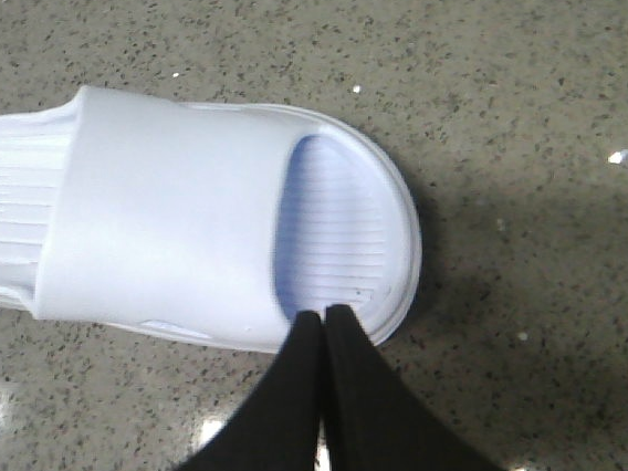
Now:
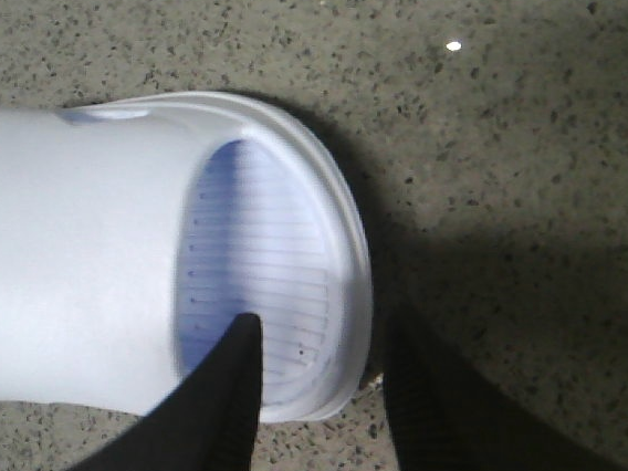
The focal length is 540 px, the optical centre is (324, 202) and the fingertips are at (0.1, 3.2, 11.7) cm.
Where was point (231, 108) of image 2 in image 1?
[307, 114]
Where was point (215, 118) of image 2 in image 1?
[297, 118]
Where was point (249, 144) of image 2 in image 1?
[318, 141]
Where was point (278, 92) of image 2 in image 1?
[331, 114]
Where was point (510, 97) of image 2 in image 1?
[507, 133]
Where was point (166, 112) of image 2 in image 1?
[256, 110]
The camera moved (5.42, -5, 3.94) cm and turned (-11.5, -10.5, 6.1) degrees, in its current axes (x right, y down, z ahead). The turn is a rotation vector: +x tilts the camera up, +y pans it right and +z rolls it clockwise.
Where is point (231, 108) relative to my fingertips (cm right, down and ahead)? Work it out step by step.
Same point in image 1: (307, 114)
Lens distortion: small
Without the rotation = (307, 114) rotated by (11.5, 10.5, -6.1) degrees = (393, -7)
Disparity in x = 393 - 231 = 162 px
Pixels from centre = 393 - 324 = 69 px
Depth = (focal length * move right - pixels from centre * move ahead) / disparity = (540 * 5.42 - 69 * 3.94) / 162 = (2926.8 - 271.86) / 162 = 2654.94 / 162 = 16.4 cm
Right of the camera = (x - centre x) * depth / focal length = (231 - 324) * 16.4 / 540 = -2.8 cm
Down from the camera = (y - centre y) * depth / focal length = (108 - 202) * 16.4 / 540 = -2.9 cm
Offset = (right, down, depth) - fingertips = (-2.8, -2.9, 16.4) - (0.1, 3.2, 11.7) = (-2.9, -6.1, 4.7) cm
Would closing now pinch that exact spot? no
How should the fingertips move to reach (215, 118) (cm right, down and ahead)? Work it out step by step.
Same point in image 1: (297, 118)
Lens distortion: small
Without the rotation = (297, 118) rotated by (11.5, 10.5, -6.1) degrees = (382, -1)
Disparity in x = 382 - 215 = 167 px
Pixels from centre = 382 - 324 = 58 px
Depth = (focal length * move right - pixels from centre * move ahead) / disparity = (540 * 5.42 - 58 * 3.94) / 167 = (2926.8 - 228.52) / 167 = 2698.28 / 167 = 16.2 cm
Right of the camera = (x - centre x) * depth / focal length = (215 - 324) * 16.2 / 540 = -3.3 cm
Down from the camera = (y - centre y) * depth / focal length = (118 - 202) * 16.2 / 540 = -2.5 cm
Offset = (right, down, depth) - fingertips = (-3.3, -2.5, 16.2) - (0.1, 3.2, 11.7) = (-3.4, -5.7, 4.5) cm
Would closing now pinch that exact spot? no
